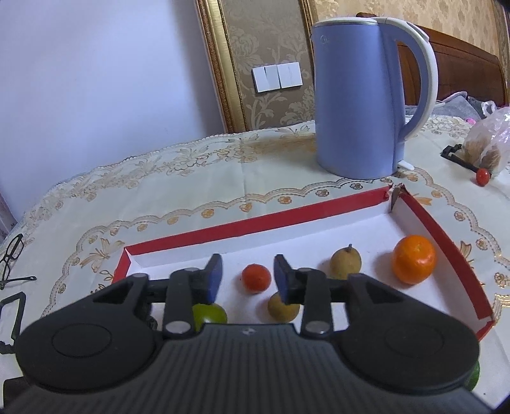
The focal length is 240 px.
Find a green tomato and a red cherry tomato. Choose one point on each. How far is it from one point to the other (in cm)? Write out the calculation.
Green tomato: pixel (204, 314), depth ≈ 16.3 cm
Red cherry tomato: pixel (255, 276), depth ≈ 19.9 cm
Offset in the image plane ≈ 4.4 cm
Depth offset = 19.9 - 16.3 = 3.6 cm
Distance = √(offset in the image plane² + depth offset²) = √(4.4² + 3.6²) = 5.7 cm
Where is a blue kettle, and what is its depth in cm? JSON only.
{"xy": [362, 130], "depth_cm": 28.5}
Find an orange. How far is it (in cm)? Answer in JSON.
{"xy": [413, 258], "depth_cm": 16.0}
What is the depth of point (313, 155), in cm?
41.1
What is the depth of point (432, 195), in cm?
25.7
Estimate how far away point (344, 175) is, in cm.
33.7
